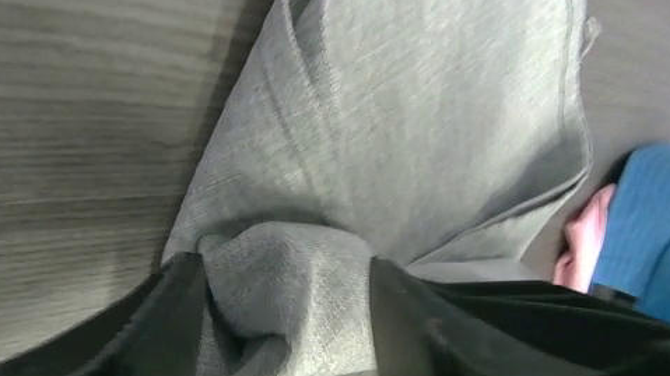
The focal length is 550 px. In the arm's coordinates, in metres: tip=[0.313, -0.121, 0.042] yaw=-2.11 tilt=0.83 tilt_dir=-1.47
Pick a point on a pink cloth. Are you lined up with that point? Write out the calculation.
Pink cloth: pixel (583, 231)
Going straight down, the gripper lands at: (258, 249)
Gap right in the image ≈ 0.289 m
Gap up in the image ≈ -0.097 m, ignoring height (the point only appears above the landing spot because of the viewpoint)
Image right, in the arm's axes = (cos(yaw), sin(yaw)) = (cos(-2.11), sin(-2.11)) = (-0.513, -0.858)
Image up, in the arm's axes = (-sin(yaw), cos(yaw)) = (0.858, -0.513)
Move = gap right * image right + gap up * image up = 0.289 * (-0.513, -0.858) + (-0.097) * (0.858, -0.513) = (-0.231, -0.198) m
New position = tip + move = (0.313, -0.121) + (-0.231, -0.198) = (0.082, -0.319) m
Length of the move = sqrt((-0.231)^2 + (-0.198)^2) = 0.304 m
Lined up (within 0.02 m)? 0.304 >= 0.02, so no
